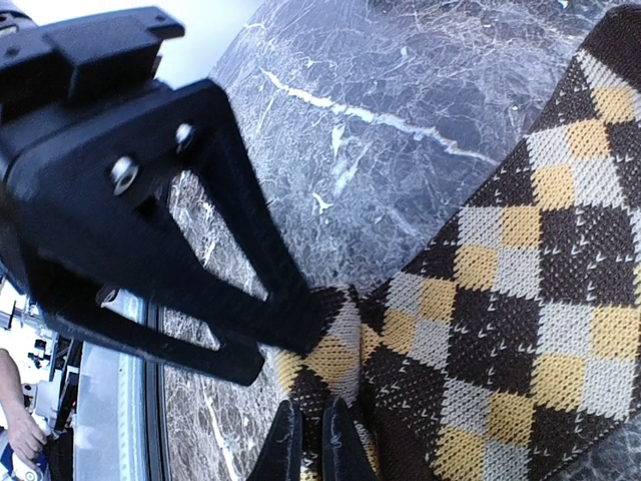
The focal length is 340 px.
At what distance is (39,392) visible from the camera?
665mm

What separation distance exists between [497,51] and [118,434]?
40.2 cm

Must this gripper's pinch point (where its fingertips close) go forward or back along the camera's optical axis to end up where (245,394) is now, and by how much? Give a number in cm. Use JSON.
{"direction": "forward", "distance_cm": 5.4}

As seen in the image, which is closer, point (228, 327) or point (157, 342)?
point (228, 327)

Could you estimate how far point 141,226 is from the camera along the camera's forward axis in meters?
0.064

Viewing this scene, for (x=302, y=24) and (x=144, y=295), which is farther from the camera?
(x=302, y=24)

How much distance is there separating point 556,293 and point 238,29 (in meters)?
0.634

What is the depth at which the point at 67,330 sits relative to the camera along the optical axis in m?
0.088

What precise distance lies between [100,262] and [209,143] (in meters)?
0.046

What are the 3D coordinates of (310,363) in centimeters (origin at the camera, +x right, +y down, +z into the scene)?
(0.0, 3.3, 9.0)

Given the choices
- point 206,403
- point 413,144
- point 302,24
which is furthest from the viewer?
point 302,24

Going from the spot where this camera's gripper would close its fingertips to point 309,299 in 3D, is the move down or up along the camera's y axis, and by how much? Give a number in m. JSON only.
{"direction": "up", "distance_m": 0.036}

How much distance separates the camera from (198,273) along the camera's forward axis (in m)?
0.073

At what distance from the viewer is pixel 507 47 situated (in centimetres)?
10.2

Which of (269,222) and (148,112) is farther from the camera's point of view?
(269,222)

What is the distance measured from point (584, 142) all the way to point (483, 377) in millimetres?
67

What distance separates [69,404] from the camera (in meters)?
0.597

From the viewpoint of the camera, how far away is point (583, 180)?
2.65 inches

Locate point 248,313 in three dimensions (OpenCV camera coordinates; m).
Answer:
(-0.015, 0.017, 0.080)

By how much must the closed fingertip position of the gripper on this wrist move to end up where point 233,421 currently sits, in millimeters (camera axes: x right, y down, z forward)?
(-38, 35, 53)

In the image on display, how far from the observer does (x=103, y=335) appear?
0.289 feet

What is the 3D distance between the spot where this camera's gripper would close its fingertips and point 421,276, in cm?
5.3

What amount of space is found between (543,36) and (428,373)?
122 mm

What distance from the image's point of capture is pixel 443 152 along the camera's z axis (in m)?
0.112

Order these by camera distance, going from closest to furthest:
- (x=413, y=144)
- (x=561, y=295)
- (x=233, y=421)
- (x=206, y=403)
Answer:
(x=561, y=295), (x=413, y=144), (x=233, y=421), (x=206, y=403)

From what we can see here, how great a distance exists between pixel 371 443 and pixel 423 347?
3.3cm

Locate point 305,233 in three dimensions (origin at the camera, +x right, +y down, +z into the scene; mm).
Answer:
(-3, -3, 155)
